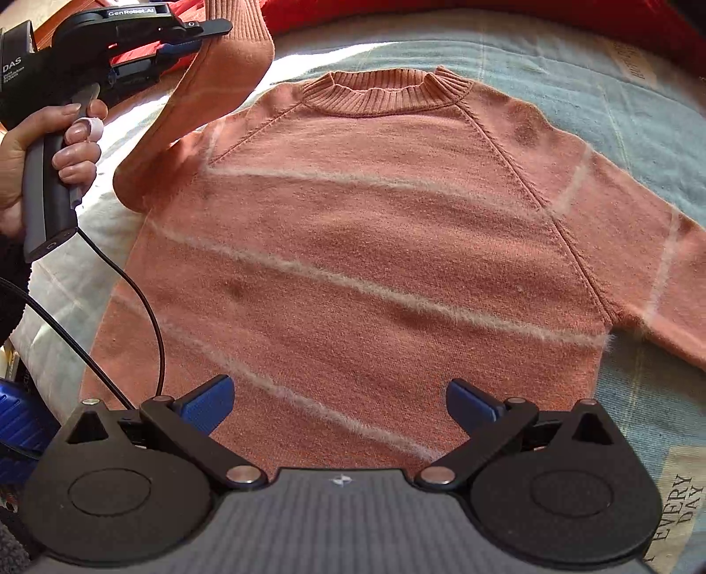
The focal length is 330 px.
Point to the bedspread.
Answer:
(595, 88)

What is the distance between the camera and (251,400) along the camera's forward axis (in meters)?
0.23

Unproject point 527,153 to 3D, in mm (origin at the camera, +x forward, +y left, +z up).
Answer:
(231, -159, 130)

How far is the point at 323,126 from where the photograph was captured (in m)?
0.31

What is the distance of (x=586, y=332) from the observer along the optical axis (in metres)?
0.17

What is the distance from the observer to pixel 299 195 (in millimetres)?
276

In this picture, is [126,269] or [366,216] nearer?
[366,216]

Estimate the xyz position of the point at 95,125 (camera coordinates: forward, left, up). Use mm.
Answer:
(148, 164, 119)

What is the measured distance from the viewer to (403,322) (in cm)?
21.6

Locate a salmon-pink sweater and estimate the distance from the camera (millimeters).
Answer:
(353, 264), 237 millimeters

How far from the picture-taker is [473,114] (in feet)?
0.83

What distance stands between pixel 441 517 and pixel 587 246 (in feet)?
0.75

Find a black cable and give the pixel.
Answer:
(145, 300)

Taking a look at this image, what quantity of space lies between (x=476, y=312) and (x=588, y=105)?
0.29 m

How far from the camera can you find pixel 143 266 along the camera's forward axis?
0.33 meters

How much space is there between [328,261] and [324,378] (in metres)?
0.09

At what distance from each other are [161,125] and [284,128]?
13.7 centimetres

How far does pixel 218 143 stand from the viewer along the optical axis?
1.175 ft

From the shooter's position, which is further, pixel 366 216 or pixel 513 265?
pixel 366 216

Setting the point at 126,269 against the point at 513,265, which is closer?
the point at 513,265
